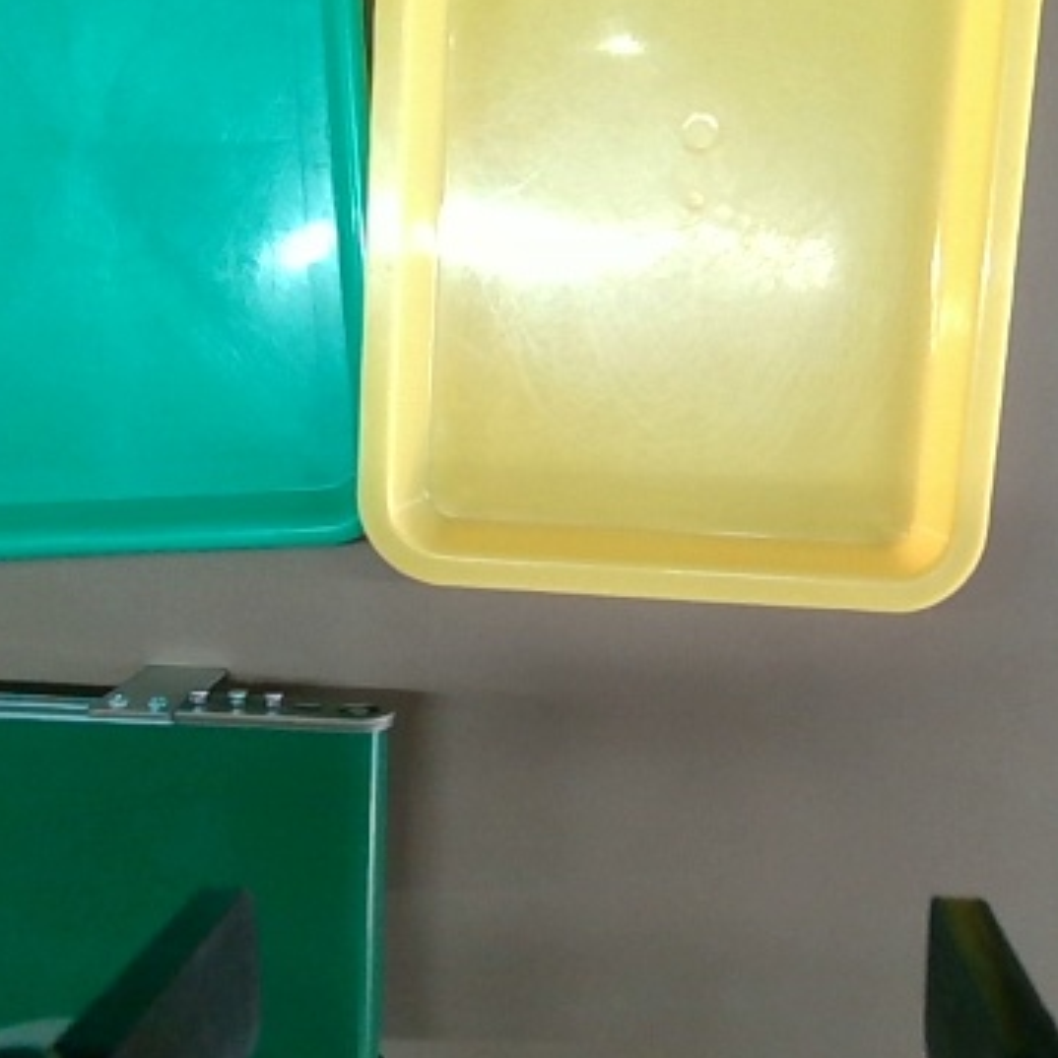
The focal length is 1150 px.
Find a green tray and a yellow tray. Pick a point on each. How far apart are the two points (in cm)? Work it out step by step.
Green tray: at (51, 101), depth ≈ 47.2 cm
Yellow tray: at (707, 42), depth ≈ 48.1 cm
Difference across the image ≈ 27.5 cm
Depth difference = 48.1 - 47.2 = 0.9 cm
Distance = √(difference across the image² + depth difference²) = √(27.5² + 0.9²) = 27.5 cm
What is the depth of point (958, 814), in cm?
53.4
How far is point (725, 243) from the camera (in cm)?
49.2
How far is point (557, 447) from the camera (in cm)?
50.1
